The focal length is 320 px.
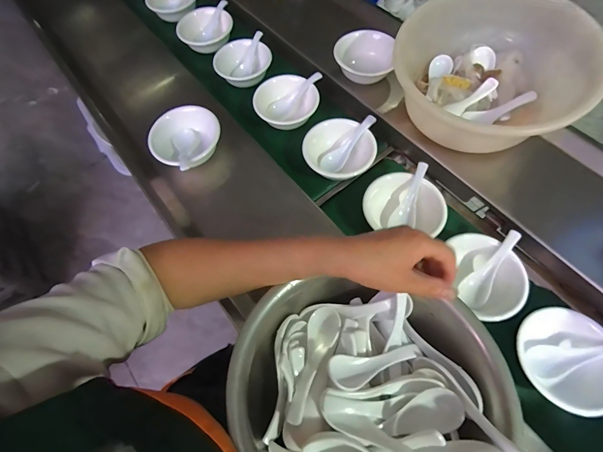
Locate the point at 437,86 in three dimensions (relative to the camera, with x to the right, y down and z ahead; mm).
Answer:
(220, -228, 527)

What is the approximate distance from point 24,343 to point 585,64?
0.695 metres

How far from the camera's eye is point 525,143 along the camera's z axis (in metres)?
0.519

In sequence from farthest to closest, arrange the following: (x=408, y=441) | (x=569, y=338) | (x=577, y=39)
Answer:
(x=577, y=39) > (x=569, y=338) > (x=408, y=441)

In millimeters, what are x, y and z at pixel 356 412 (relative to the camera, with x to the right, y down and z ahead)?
(51, 174, 297)

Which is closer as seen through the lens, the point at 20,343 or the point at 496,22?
the point at 20,343

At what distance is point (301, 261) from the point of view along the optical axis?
30.3 centimetres

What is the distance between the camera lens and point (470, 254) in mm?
463

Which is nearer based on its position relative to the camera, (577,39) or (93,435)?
(93,435)

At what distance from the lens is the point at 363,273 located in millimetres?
292

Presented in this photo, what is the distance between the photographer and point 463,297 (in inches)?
16.99

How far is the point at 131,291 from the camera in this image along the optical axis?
274mm

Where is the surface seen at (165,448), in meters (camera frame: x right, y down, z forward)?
(-0.080, 0.130, 0.183)

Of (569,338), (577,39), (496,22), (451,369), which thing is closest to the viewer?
(451,369)

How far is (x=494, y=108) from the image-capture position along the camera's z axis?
20.18 inches

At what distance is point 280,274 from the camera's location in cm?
31.2

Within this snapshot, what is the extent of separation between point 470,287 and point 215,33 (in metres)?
0.709

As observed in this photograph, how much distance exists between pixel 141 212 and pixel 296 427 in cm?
150.9

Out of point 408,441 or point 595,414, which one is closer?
point 408,441

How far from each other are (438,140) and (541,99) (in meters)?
0.180

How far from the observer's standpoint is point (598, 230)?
49.2 cm

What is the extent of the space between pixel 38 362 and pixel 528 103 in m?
0.674

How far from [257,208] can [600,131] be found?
1.910 m
